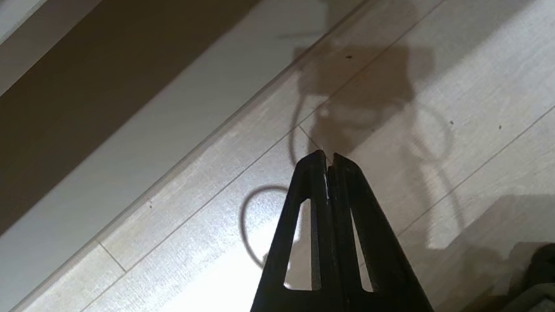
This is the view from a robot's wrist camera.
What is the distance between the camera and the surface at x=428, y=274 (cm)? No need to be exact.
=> 54 cm
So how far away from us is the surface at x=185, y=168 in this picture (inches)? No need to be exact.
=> 22 in
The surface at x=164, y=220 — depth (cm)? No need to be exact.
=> 55 cm
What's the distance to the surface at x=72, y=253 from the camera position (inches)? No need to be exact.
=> 19 in
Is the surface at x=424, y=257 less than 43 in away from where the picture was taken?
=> Yes
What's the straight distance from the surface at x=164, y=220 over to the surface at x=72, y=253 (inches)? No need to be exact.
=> 5 in
